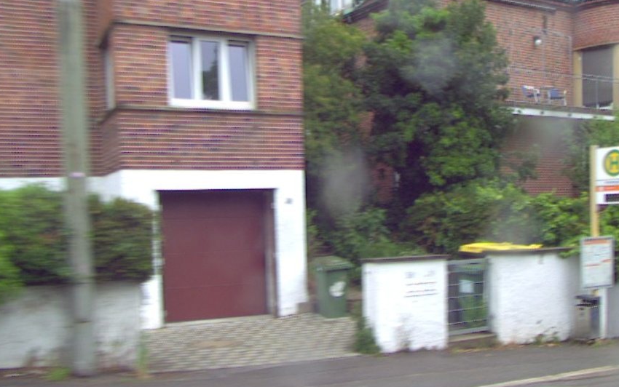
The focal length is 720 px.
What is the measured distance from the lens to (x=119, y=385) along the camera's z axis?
327 inches

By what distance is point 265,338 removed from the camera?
11691mm

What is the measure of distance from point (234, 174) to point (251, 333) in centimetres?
291

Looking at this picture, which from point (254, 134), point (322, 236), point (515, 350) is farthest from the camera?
point (322, 236)

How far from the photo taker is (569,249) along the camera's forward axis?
12.7m

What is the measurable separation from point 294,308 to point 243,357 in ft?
11.4

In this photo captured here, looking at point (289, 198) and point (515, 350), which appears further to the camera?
point (289, 198)

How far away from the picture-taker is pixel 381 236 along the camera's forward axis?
1847 centimetres

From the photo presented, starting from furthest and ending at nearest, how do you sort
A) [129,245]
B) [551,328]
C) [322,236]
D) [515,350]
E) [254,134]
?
[322,236]
[254,134]
[551,328]
[515,350]
[129,245]

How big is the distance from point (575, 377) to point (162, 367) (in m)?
5.72

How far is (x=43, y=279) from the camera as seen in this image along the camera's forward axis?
812 cm

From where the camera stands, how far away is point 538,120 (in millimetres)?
22276

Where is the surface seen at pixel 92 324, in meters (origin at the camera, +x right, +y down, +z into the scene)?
(-2.61, 1.51, 8.45)

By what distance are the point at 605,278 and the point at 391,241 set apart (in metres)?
6.21

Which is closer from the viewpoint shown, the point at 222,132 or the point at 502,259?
the point at 502,259

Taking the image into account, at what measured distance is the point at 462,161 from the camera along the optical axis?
56.4 feet

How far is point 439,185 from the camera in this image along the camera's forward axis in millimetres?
17899

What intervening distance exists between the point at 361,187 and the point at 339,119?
220 centimetres

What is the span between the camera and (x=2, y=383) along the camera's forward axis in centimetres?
792

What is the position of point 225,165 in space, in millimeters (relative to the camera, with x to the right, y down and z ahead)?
(-1559, -492, 13261)

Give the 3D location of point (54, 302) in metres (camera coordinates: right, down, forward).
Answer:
(-3.05, 1.25, 8.39)

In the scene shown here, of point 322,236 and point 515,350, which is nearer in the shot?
point 515,350

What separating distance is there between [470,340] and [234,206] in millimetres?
5045
